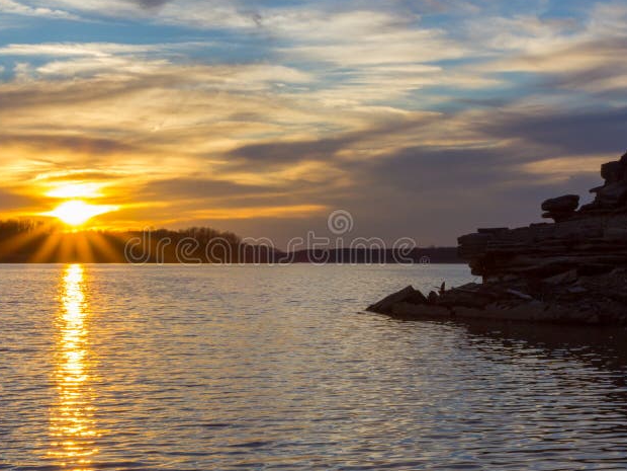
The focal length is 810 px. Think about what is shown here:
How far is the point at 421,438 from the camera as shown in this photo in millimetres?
20729

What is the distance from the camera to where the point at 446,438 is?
20.7 metres

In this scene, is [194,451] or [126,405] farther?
[126,405]

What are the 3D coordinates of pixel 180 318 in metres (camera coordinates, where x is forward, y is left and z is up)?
(65.75, 10.91, -6.80)

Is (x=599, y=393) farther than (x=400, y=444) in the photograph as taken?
Yes

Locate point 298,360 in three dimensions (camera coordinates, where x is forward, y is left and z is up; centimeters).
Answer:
(3787, 69, -584)

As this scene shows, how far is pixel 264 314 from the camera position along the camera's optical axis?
235 ft

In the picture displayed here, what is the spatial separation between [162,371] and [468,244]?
134ft

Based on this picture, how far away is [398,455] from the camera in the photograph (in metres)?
18.9

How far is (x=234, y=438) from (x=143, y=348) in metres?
22.9

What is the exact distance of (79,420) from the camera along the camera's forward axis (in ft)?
74.7

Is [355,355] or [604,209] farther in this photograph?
[604,209]

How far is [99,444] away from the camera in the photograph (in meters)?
19.8

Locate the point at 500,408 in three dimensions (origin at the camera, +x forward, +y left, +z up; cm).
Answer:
(2510, -573, -532)

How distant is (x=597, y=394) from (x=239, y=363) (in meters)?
15.7

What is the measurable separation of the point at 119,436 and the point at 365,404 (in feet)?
27.5

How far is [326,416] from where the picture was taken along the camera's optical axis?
929 inches

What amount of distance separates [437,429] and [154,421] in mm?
7858

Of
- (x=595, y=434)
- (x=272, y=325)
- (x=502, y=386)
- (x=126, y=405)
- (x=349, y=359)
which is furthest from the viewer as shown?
(x=272, y=325)

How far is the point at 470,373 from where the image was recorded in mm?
33503

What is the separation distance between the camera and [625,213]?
2540 inches

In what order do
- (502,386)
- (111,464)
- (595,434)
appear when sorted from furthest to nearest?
(502,386) > (595,434) > (111,464)

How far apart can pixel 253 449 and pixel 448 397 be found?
9.83 m
